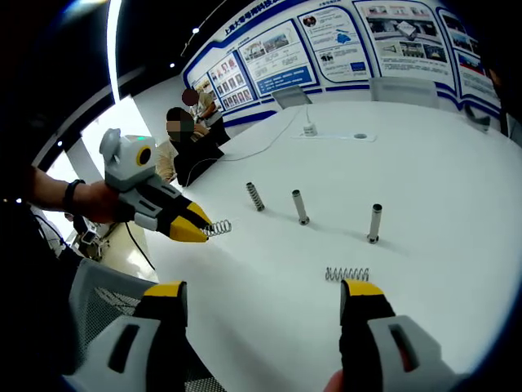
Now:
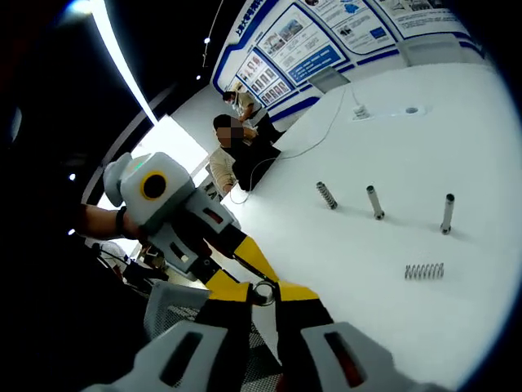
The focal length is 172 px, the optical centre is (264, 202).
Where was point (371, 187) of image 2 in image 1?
[297, 191]
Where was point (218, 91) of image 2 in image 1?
[185, 83]
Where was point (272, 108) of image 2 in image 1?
[229, 113]
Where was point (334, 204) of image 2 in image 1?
[261, 207]
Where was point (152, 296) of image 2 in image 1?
[79, 271]
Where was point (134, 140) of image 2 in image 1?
[92, 115]
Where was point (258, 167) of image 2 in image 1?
[198, 165]
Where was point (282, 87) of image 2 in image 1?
[246, 95]
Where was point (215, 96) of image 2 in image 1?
[180, 88]
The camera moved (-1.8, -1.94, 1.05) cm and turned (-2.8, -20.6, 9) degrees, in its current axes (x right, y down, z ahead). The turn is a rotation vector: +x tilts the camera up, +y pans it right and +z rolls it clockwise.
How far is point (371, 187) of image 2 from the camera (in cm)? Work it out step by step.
Same point in image 1: (297, 191)
Lens distortion: too large to triangulate
Depth: about 19.2 cm
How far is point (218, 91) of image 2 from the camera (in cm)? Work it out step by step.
Same point in image 1: (185, 83)
Lens distortion: too large to triangulate
Depth: about 405.1 cm
